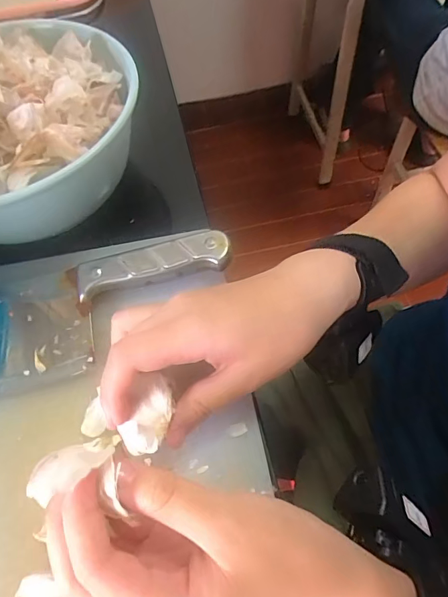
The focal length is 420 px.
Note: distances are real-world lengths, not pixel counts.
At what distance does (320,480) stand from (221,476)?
20.9cm

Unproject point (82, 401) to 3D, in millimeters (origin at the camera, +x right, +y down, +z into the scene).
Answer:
(-89, 64, 258)

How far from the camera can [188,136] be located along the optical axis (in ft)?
4.954

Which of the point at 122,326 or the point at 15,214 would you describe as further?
the point at 15,214

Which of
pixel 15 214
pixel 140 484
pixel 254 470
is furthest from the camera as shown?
pixel 15 214

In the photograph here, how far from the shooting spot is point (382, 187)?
3.810ft

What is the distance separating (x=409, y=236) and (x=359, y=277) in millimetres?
69

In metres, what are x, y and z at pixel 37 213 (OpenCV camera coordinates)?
(-0.126, -0.057, 0.282)

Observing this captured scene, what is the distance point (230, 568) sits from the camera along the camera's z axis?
0.154 meters

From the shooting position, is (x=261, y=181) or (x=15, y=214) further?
(x=261, y=181)

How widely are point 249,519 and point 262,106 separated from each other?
155.2cm

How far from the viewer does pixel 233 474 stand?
0.772 ft

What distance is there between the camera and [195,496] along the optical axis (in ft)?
0.543

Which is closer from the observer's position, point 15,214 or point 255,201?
point 15,214

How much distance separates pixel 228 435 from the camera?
0.806 feet

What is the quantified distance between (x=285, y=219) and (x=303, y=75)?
1.654 ft

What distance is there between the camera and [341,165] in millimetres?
1462

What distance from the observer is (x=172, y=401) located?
21.7 cm

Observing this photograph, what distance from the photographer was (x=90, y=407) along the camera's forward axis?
255 mm

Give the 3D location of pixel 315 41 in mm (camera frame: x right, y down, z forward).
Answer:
(284, -810, 1362)

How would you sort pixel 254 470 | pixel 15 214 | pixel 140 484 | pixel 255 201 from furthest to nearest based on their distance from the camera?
pixel 255 201
pixel 15 214
pixel 254 470
pixel 140 484

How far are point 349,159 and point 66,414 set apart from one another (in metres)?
1.431

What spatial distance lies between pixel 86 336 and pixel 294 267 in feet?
0.466
